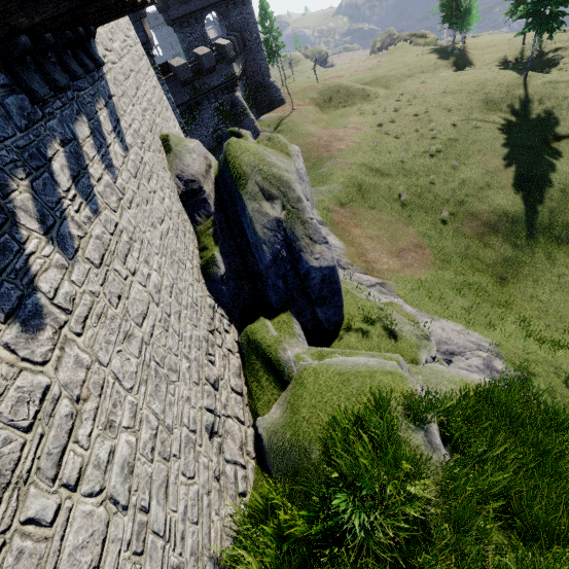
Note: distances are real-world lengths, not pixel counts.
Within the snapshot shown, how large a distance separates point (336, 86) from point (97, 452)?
51.0 metres

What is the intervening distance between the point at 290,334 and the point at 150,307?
18.2 ft

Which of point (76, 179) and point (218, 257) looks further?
point (218, 257)

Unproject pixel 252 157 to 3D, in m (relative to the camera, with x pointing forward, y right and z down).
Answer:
(11.56, -1.15, -4.53)

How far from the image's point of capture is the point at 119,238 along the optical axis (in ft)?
19.2

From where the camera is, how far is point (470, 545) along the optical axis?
17.3 ft

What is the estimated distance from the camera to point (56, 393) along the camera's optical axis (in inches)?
134

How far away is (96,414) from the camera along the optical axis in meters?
3.88

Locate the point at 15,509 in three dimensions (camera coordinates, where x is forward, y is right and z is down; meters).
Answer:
(2.65, -2.18, 1.82)

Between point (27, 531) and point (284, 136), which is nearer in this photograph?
point (27, 531)

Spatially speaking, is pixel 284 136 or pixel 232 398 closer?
pixel 232 398

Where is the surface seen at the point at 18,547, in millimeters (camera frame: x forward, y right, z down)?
(2581, -2097, 2065)

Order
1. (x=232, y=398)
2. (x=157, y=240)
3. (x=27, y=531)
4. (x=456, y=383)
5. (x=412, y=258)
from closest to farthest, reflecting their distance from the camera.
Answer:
(x=27, y=531), (x=157, y=240), (x=232, y=398), (x=456, y=383), (x=412, y=258)

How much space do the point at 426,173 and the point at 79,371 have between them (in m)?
32.1

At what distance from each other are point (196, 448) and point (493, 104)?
44858mm

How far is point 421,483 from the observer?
5.17 m

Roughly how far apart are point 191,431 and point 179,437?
550 millimetres

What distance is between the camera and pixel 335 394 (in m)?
7.81

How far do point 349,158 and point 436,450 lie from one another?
27.5 metres

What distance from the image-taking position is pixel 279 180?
1166 centimetres

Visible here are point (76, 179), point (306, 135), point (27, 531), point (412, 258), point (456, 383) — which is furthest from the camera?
point (306, 135)

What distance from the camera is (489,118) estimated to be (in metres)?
34.8

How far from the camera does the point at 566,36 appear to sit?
1795 inches
